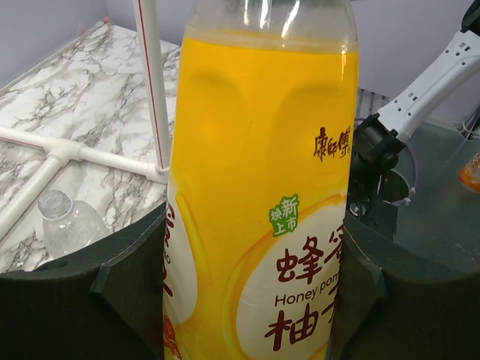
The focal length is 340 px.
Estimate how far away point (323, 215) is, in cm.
8.7
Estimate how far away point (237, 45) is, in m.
0.075
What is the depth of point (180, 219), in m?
0.090
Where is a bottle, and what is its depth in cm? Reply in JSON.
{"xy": [264, 208], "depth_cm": 8.1}
